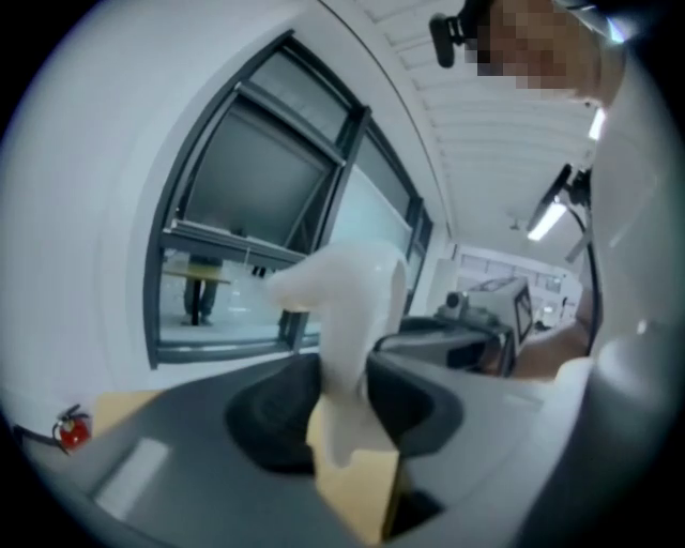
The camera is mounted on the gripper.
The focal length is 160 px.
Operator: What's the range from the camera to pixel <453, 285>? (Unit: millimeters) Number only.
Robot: 2661
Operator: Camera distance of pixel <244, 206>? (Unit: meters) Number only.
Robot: 0.849
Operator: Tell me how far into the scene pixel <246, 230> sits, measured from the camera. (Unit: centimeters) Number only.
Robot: 91.6
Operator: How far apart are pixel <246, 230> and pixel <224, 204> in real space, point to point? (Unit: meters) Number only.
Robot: 0.209
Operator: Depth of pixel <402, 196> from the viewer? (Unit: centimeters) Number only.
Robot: 216.4
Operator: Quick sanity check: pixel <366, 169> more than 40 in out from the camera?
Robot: yes
